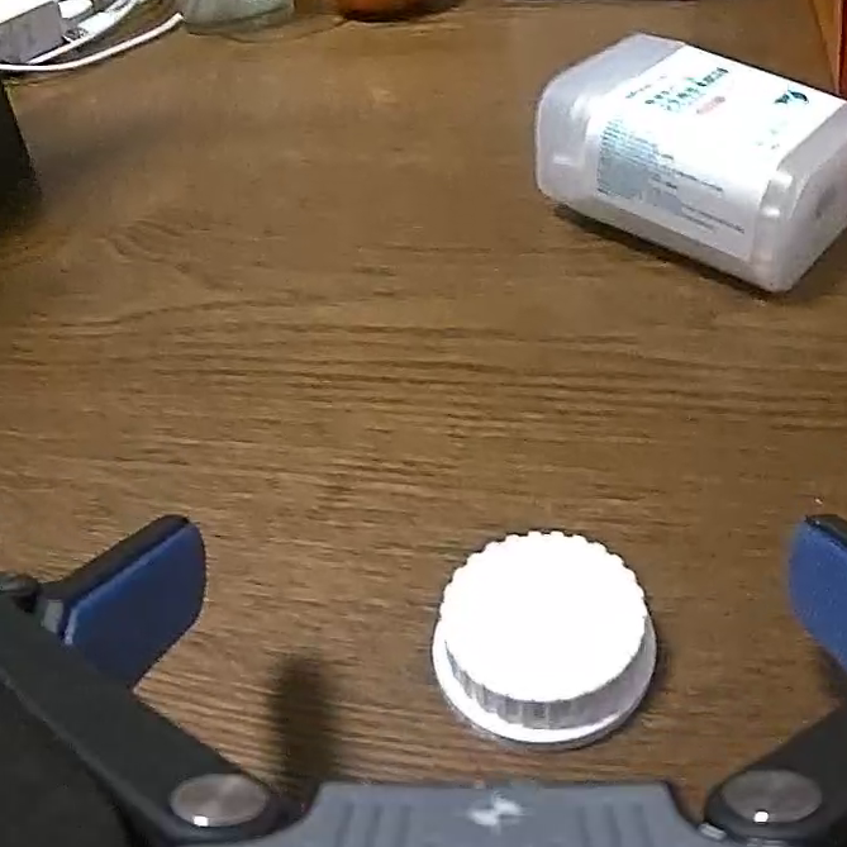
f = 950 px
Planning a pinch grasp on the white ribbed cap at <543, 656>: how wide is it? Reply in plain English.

Just about 3.9cm.

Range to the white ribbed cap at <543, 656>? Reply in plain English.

About 15.2cm from the camera.

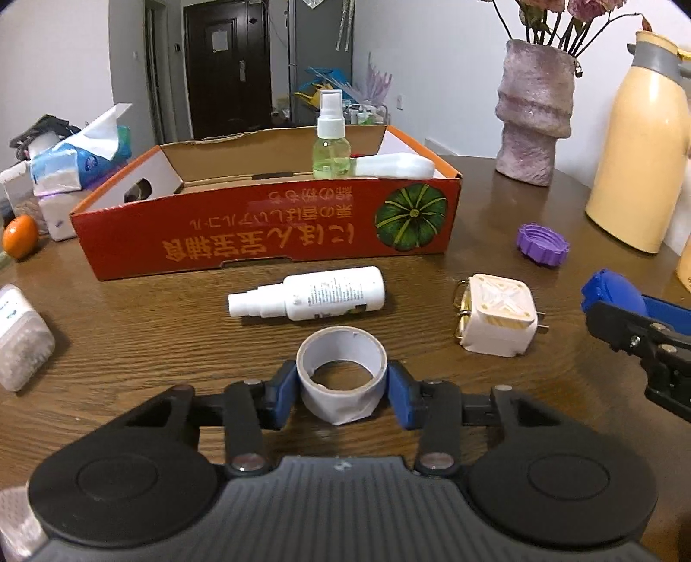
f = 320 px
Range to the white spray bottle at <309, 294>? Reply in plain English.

About 18.9cm from the camera.

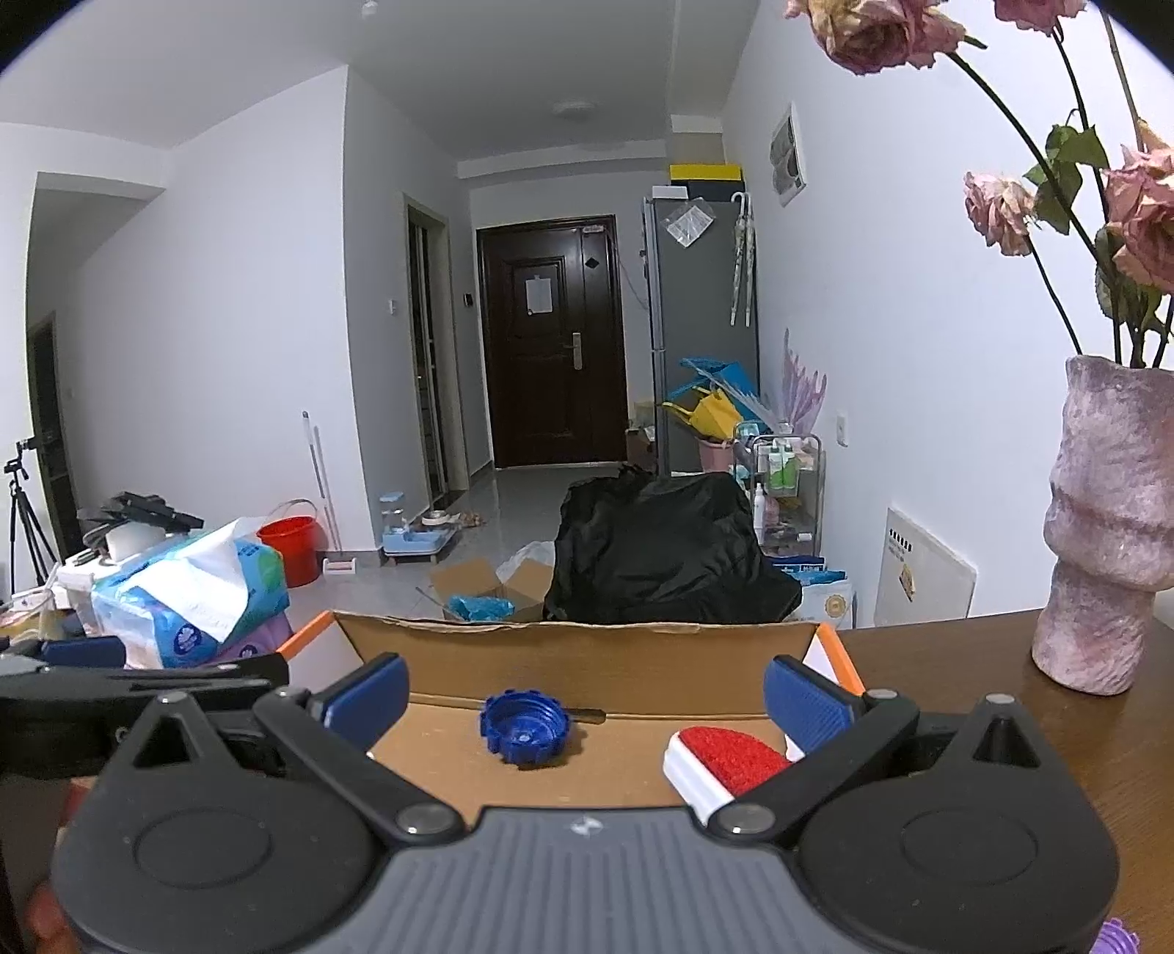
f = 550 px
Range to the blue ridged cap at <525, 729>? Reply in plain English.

About 30.3cm from the camera.

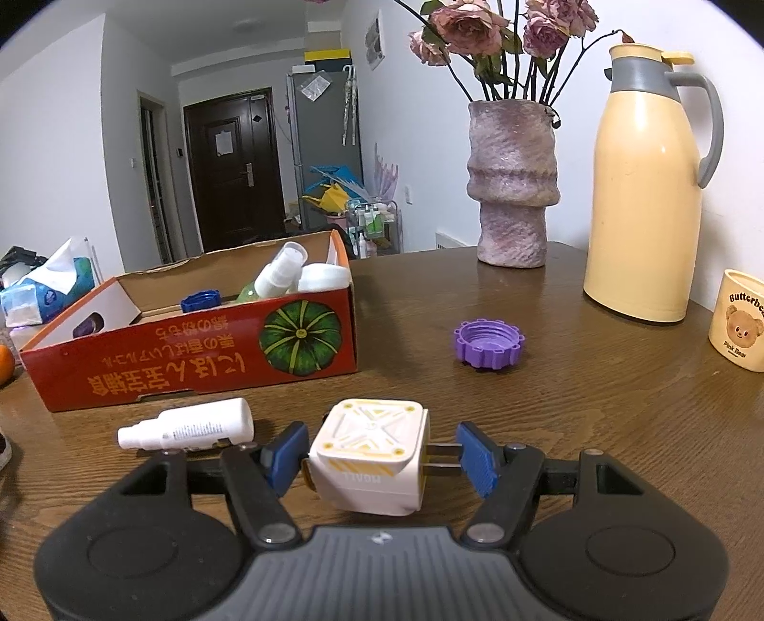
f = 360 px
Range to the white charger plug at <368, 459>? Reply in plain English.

About 11.0cm from the camera.

